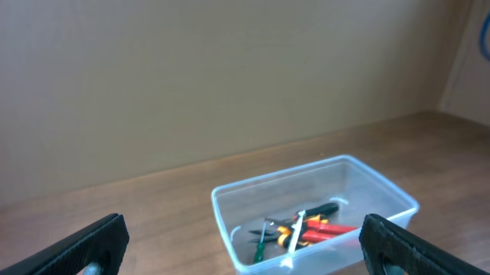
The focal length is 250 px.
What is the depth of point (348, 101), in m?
0.820
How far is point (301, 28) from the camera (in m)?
0.665
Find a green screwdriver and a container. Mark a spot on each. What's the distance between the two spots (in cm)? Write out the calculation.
Green screwdriver: pixel (261, 245), depth ≈ 43.8 cm
Container: pixel (338, 179), depth ≈ 54.8 cm
Offset in the image plane ≈ 20.1 cm
Depth offset = 54.8 - 43.8 = 11.0 cm
Distance = √(offset in the image plane² + depth offset²) = √(20.1² + 11.0²) = 22.9 cm
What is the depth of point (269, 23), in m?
0.633
